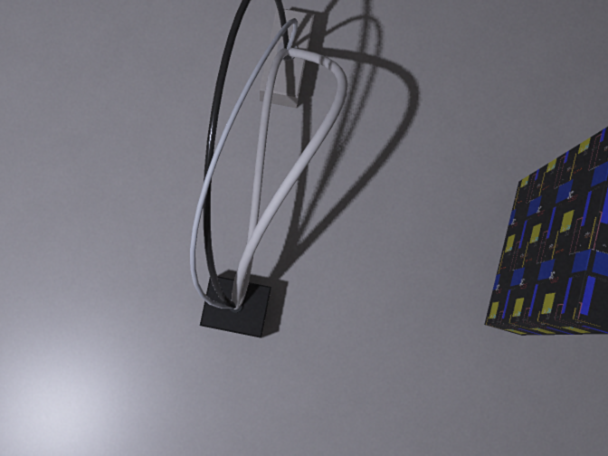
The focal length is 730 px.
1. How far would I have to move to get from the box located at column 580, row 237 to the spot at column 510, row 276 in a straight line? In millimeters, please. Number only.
194
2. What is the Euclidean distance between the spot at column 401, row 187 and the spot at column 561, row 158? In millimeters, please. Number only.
218
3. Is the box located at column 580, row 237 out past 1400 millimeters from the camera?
no
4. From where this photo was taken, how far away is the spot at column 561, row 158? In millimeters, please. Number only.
874
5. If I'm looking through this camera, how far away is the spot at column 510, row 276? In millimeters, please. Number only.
935
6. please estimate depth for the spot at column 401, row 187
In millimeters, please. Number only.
1011
